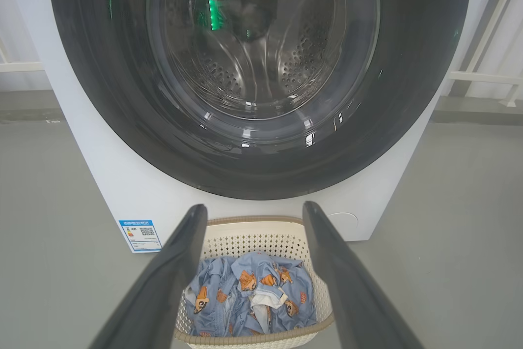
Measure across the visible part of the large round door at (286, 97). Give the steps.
Real size ~ 44.5 cm
Edge pixels: (89, 97), (431, 97)
Apparent size = 431 - 89 = 342 px
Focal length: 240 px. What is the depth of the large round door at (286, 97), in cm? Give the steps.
Depth = focal length * real size / apparent size = 240 * 44.5 / 342 = 31.2 cm
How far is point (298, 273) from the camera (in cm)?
49.6
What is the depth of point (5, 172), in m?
0.769
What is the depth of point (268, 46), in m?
0.361
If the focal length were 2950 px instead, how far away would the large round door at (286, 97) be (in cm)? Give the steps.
Depth = focal length * real size / apparent size = 2950 * 44.5 / 342 = 383.8 cm
